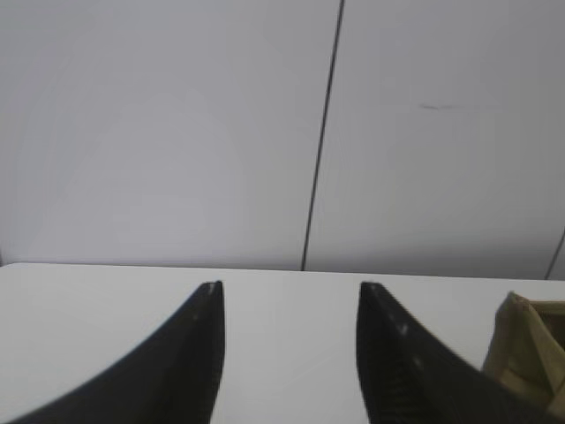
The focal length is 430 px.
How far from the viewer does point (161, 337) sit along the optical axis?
87 millimetres

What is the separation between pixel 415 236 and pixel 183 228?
332 mm

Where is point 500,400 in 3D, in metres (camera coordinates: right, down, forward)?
(0.033, 0.031, 0.068)

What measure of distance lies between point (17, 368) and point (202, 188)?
0.272m

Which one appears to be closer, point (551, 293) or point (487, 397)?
point (487, 397)

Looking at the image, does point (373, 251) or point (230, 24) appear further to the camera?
point (373, 251)

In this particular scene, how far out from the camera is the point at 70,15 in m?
0.456

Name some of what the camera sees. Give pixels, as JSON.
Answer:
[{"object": "bag", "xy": [529, 348]}]

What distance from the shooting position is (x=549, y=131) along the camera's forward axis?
0.580m

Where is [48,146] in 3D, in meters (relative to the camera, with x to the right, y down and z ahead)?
(-0.279, -0.063, 0.515)

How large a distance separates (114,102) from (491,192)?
1.670 ft

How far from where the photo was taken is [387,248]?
0.637 meters

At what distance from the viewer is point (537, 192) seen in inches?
24.41

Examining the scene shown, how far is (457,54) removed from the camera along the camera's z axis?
1.712 feet

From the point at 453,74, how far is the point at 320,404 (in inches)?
15.89

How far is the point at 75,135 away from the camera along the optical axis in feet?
1.682

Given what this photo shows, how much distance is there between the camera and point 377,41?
50.3 cm
